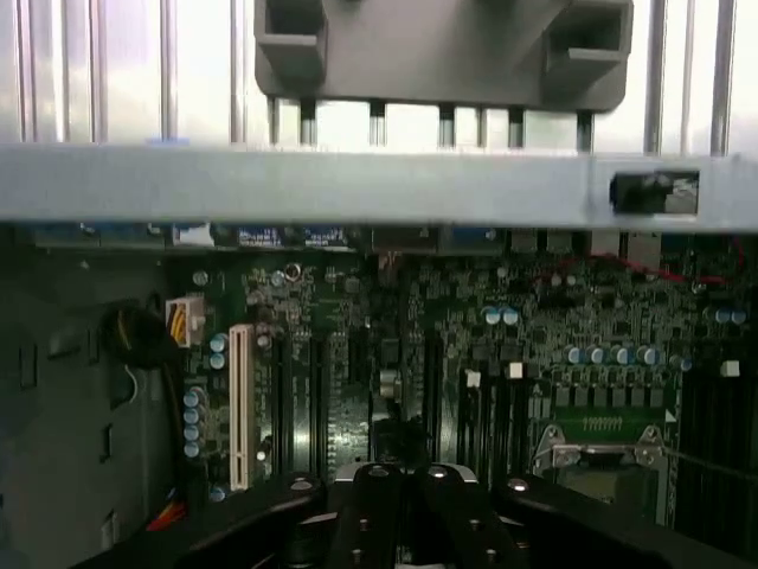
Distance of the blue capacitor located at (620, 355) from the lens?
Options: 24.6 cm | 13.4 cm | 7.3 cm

24.6 cm

